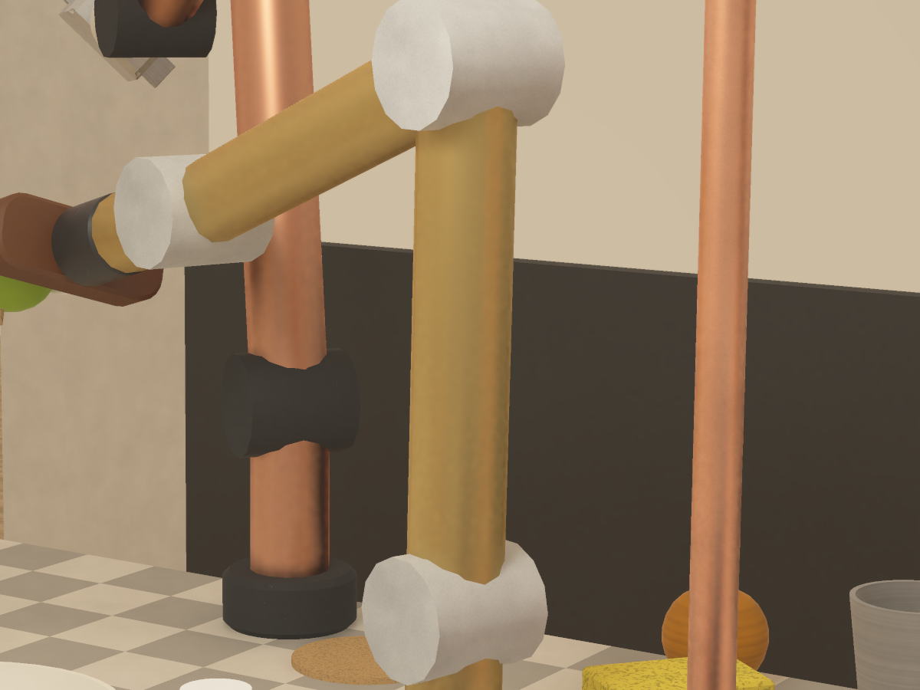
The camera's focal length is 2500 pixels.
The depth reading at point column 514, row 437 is 1.8 metres.
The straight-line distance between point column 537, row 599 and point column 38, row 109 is 2.8 metres.
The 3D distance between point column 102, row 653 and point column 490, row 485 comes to 0.4 metres.
